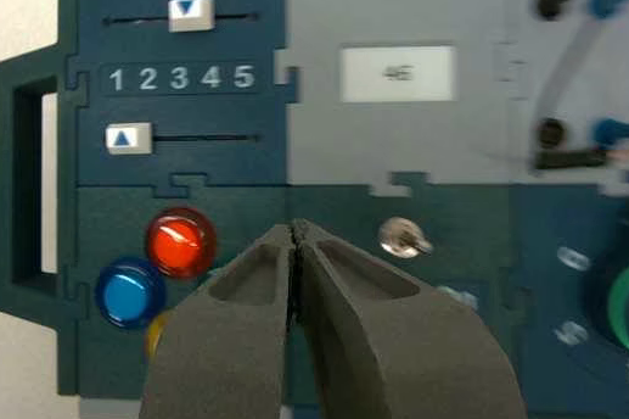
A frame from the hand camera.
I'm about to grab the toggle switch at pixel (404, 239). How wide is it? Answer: ~2.0 centimetres.
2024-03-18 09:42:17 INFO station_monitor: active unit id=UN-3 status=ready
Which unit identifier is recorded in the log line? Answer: UN-3
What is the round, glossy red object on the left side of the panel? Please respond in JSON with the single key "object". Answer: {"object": "push button"}
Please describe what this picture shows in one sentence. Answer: The picture shows dark gripper fingers above a panel of interlocking blue, grey and green tiles fitted with sliders, coloured round buttons, a metal toggle switch and a white rectangular display.
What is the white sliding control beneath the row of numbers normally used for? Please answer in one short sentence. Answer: It is normally used to adjust a setting by moving it along its track.
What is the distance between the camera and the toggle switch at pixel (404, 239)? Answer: ~22.6 centimetres.
